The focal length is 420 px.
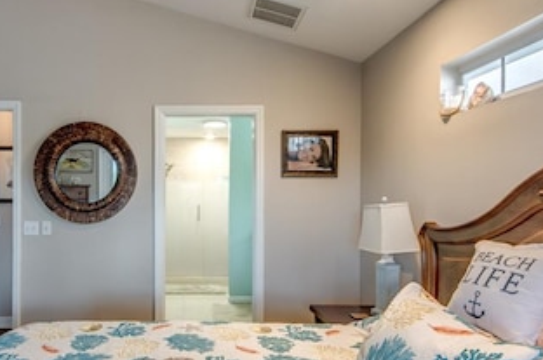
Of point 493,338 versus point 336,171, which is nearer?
point 493,338

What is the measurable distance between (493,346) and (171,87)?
2785 mm

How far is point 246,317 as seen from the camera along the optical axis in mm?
4616

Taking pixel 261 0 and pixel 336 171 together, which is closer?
pixel 261 0

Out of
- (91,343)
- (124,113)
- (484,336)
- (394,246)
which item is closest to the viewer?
(484,336)

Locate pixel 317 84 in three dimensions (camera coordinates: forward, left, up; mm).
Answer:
(3610, -312, 744)

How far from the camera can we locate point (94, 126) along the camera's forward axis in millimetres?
3134

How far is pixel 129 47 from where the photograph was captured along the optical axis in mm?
3275

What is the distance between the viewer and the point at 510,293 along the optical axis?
5.24 ft

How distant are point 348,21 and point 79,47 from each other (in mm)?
1985

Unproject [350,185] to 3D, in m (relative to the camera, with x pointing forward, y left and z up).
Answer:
(3.65, -0.59, -0.06)

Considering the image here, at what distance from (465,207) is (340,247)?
1.32 metres

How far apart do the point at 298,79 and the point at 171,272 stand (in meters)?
3.54

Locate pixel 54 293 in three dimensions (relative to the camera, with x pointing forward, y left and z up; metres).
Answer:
(3.04, 1.73, -0.90)

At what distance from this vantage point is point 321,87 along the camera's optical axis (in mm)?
3616

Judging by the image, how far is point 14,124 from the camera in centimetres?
302

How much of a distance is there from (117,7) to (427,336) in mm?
3139

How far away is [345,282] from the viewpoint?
3577mm

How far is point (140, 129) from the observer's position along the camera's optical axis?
10.7ft

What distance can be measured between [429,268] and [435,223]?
0.83ft

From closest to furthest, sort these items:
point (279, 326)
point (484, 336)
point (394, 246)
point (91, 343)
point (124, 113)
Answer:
point (484, 336) < point (91, 343) < point (279, 326) < point (394, 246) < point (124, 113)

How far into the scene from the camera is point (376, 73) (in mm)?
3448
